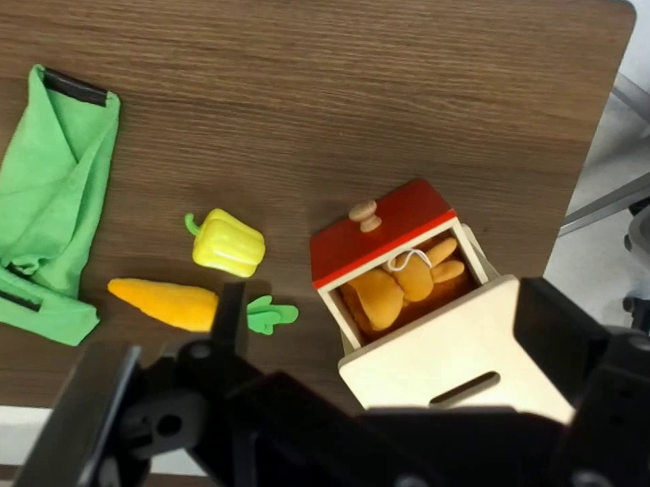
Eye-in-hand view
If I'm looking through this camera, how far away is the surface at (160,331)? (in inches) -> Roughly 20in
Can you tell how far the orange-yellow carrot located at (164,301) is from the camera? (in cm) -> Roughly 45cm
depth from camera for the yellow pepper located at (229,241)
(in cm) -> Roughly 43cm
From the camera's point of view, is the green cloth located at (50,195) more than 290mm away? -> Yes
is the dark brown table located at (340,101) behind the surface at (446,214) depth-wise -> Yes
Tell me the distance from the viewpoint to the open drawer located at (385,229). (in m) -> Roughly 0.39m
